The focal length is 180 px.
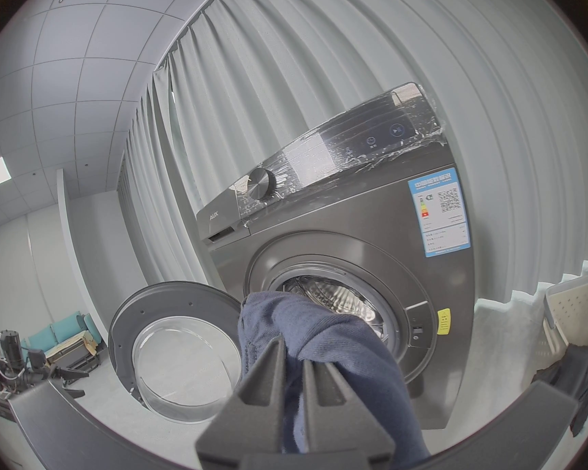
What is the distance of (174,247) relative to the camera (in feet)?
4.925

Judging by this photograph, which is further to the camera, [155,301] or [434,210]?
[155,301]

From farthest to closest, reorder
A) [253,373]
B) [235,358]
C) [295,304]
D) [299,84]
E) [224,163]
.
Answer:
[224,163] > [299,84] > [235,358] > [295,304] > [253,373]

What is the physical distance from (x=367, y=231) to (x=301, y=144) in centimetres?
17.4

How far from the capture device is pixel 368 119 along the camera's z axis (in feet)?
0.685

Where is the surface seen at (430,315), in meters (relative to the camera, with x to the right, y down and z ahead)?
(0.225, 0.130, 0.230)

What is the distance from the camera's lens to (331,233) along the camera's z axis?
0.950 feet

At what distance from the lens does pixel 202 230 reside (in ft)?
1.547

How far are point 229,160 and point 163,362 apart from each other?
110.1 centimetres

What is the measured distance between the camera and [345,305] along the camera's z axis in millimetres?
635

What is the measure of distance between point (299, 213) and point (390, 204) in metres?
0.145

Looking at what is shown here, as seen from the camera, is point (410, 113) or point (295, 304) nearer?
point (295, 304)

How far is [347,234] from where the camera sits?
27.2 cm

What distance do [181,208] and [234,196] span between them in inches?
47.77

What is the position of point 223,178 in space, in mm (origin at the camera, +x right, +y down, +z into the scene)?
(-470, -382, 1119)

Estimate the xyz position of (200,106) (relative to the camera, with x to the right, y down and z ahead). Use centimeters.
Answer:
(-68.5, -97.4, 105.6)

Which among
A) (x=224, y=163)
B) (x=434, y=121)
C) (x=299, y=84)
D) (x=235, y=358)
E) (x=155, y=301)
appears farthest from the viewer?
(x=224, y=163)

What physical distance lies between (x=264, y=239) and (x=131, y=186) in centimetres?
291.0

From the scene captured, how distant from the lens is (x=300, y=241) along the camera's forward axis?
13.02 inches

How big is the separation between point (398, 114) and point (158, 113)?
6.690 ft

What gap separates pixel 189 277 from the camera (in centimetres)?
152.0

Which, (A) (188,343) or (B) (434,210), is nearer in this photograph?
(B) (434,210)

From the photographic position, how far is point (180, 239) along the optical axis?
4.456ft
